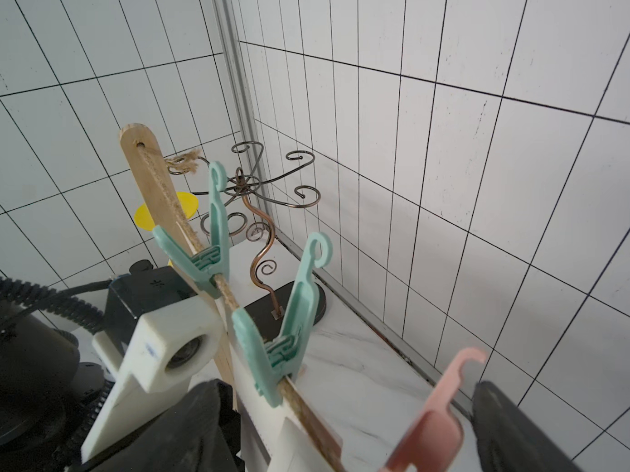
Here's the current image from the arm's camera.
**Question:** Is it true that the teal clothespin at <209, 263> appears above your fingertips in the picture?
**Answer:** Yes.

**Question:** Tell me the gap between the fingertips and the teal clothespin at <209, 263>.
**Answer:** About 11.2 centimetres straight-line.

